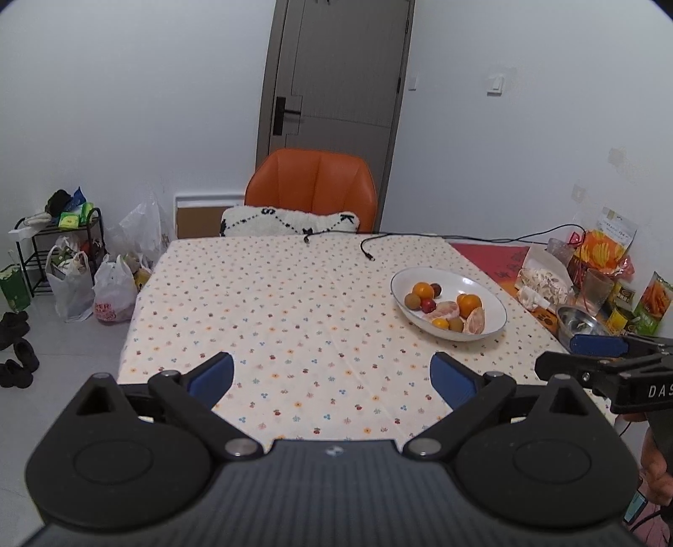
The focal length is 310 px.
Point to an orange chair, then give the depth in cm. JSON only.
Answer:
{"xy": [311, 189], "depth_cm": 115.4}

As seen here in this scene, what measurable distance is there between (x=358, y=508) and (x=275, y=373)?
33.5 centimetres

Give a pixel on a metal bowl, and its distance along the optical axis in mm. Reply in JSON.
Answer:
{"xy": [578, 322], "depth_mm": 498}

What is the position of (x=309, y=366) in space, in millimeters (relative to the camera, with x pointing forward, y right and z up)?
(381, -32, -106)

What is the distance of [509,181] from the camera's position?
111.8 centimetres

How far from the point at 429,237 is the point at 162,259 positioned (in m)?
0.691

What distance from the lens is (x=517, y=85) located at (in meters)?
0.961

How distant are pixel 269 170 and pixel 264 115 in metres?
0.784

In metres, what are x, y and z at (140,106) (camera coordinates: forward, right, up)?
(1.329, -1.115, 1.001)

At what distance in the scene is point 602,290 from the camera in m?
0.564

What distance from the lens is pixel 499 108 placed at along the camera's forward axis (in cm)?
108.3

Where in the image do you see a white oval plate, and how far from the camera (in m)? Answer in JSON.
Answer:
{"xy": [492, 297], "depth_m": 0.525}

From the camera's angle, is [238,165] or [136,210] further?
[238,165]

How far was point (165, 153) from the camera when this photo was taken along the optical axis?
1532 millimetres

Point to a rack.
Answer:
(51,240)

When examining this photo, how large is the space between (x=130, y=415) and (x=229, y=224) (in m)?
1.035

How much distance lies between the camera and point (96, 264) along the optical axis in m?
1.460

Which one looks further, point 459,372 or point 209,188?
point 209,188

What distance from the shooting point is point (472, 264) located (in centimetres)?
73.9

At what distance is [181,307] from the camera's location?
44.2 centimetres

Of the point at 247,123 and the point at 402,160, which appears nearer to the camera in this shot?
the point at 247,123
